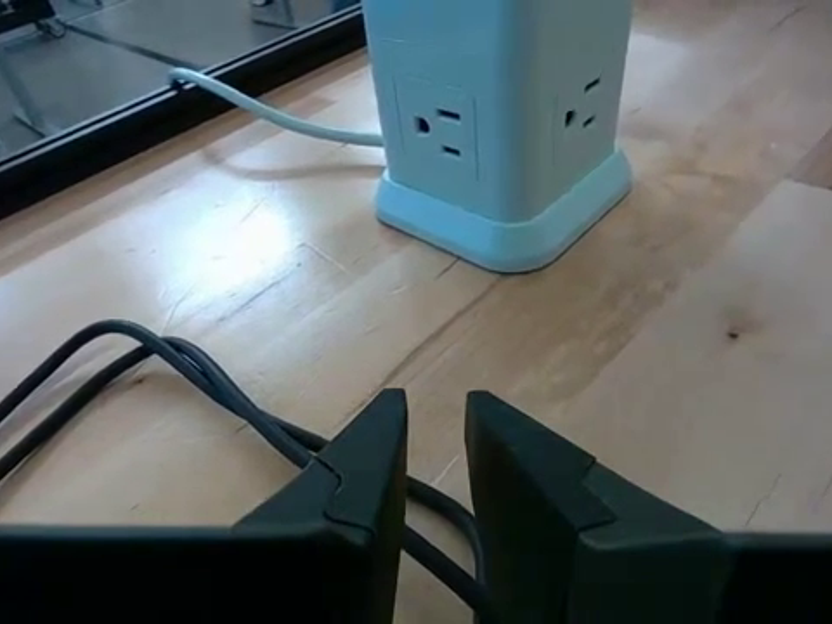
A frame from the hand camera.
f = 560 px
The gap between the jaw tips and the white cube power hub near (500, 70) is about 10.2 cm.
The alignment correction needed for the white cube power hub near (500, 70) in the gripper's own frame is 2.3 cm to the right and 6.7 cm up.
